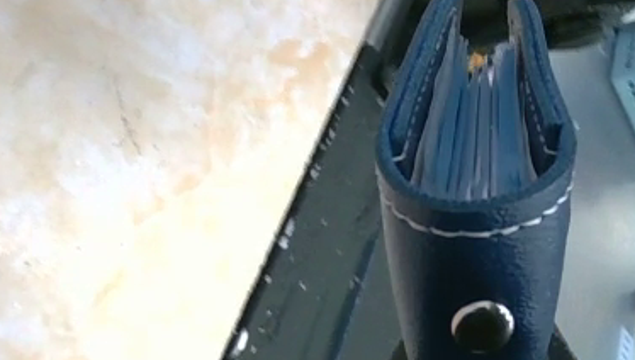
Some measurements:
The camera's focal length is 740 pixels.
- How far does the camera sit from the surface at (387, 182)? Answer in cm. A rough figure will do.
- 8 cm
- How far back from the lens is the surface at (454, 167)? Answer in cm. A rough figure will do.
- 8 cm
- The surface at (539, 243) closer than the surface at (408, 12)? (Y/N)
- Y
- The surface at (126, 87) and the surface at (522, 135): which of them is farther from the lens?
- The surface at (126, 87)
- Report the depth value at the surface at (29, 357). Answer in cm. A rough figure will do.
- 29 cm
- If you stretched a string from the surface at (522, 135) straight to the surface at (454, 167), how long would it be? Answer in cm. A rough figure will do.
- 1 cm
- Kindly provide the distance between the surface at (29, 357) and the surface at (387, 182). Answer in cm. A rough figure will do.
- 25 cm
